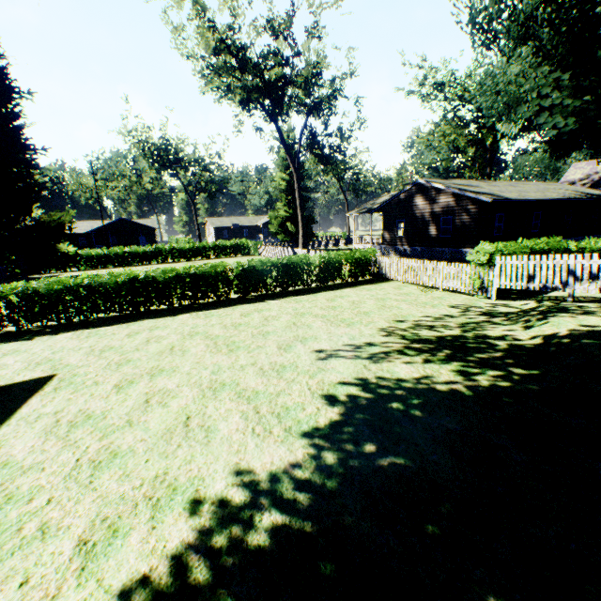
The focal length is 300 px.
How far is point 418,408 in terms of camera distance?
5449 millimetres

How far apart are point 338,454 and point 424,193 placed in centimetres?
2589

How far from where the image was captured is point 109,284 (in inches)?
501

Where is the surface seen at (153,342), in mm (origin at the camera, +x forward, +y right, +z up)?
(9508, -4650, -1322)

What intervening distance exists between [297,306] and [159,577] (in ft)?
33.9

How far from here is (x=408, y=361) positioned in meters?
7.31

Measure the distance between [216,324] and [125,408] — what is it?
17.2 ft

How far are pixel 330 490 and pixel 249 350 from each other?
505 centimetres

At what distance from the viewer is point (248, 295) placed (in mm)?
14633

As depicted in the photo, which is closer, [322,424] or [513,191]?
[322,424]

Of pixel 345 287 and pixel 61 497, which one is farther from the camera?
pixel 345 287

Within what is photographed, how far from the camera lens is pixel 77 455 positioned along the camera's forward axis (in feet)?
15.4

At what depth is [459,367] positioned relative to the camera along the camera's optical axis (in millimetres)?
6855

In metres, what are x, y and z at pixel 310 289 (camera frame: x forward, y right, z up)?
(16.27, 0.53, 0.58)

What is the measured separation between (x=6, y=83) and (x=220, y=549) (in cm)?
3403

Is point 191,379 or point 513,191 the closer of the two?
point 191,379

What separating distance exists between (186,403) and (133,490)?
205cm

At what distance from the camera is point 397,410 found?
213 inches

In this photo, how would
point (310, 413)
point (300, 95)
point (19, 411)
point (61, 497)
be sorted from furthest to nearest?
point (300, 95), point (19, 411), point (310, 413), point (61, 497)

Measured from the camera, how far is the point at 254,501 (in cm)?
374

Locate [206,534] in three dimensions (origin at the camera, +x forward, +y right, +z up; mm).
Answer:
(3363, -1056, -2622)

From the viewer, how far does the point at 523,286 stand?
11039 mm

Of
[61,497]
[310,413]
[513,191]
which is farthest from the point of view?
[513,191]
